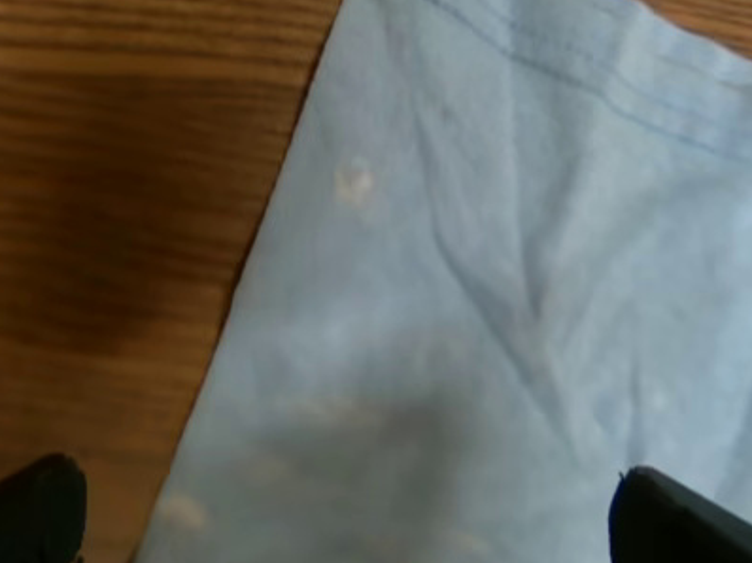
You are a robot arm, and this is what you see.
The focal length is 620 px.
Give the along-axis distance from the fingertip plane to the cloth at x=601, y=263. Report lengths in mm. No need to be exact. Spell it out. sixty-five millimetres
Determine the left-right offset of the cloth from the fingertips. Report lengths in mm. No need to be exact. Spell it out. right by sixty-two millimetres
